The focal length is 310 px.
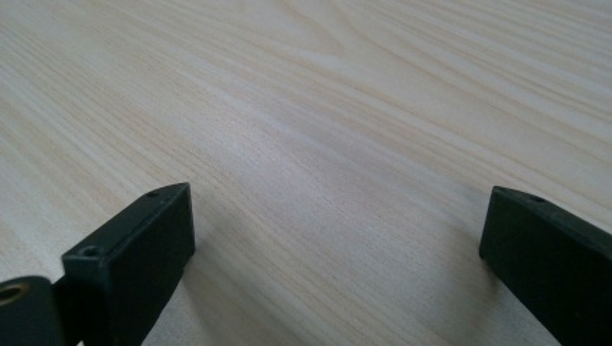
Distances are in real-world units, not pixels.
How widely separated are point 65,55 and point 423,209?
0.542 ft

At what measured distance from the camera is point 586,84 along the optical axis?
132 millimetres

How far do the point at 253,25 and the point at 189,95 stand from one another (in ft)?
0.16

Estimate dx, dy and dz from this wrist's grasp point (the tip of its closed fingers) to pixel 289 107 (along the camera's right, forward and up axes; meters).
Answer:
(-0.015, 0.014, 0.033)

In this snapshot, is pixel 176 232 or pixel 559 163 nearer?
pixel 176 232

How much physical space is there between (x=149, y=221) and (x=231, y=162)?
5.3 centimetres

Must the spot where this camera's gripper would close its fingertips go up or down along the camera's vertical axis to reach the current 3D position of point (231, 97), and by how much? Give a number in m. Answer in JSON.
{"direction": "up", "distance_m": 0.037}

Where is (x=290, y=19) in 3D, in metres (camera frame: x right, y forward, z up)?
(-0.007, 0.151, 0.074)

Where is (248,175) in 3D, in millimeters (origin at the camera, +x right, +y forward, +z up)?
(-20, 112, -1)

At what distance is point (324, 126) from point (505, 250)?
7.2 cm

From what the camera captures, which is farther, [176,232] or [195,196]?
[195,196]

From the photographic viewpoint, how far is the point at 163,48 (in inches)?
5.59

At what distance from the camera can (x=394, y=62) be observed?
0.14 metres

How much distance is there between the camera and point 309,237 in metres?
0.10

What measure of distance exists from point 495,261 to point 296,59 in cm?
10.7

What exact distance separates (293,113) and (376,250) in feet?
0.20

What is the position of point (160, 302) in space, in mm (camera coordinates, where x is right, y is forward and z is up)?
(-31, 67, -28)

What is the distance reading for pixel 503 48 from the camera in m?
0.14

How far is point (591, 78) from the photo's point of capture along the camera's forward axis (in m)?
0.13

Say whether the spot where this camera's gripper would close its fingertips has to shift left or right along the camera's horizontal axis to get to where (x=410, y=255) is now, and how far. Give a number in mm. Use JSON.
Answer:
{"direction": "right", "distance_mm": 24}

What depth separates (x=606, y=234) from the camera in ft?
0.20

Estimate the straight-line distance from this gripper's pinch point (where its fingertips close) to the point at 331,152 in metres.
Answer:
0.01

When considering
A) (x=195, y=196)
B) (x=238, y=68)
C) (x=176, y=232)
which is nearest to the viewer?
(x=176, y=232)

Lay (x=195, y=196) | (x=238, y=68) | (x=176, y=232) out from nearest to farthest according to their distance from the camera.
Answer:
(x=176, y=232), (x=195, y=196), (x=238, y=68)

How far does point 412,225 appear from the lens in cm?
10.3

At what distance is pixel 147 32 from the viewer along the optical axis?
147mm

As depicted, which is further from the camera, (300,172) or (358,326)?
(300,172)
